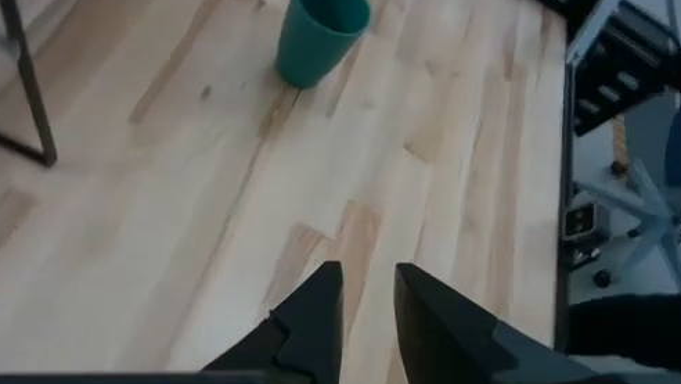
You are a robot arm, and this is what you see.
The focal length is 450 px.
Estimate the camera's range to pixel (234, 15). Answer in a sentence.
Looking through the camera, pixel (234, 15) is about 19.4 in away.
Of pixel (385, 341) and pixel (511, 64), which is a longer way from the camera? Answer in a sentence.
Of the pair pixel (385, 341) and pixel (511, 64), the one farther out is pixel (511, 64).
Which one is closer up, pixel (363, 322) or pixel (496, 307)? Answer in a sentence.
Of pixel (363, 322) and pixel (496, 307), the lower depth value goes to pixel (363, 322).
So which is further, pixel (602, 24) or pixel (287, 333)? Answer in a sentence.
Between pixel (602, 24) and pixel (287, 333), the greater distance from the camera belongs to pixel (602, 24).
how far is it pixel (287, 333) to pixel (234, 15)
Answer in a sentence.
Pixel (287, 333) and pixel (234, 15) are 19.2 in apart.
Using depth, how far is pixel (385, 341) from pixel (496, 307)? Answer in a sentence.
As the crow flies, pixel (385, 341) to pixel (496, 307) is 5.6 in.
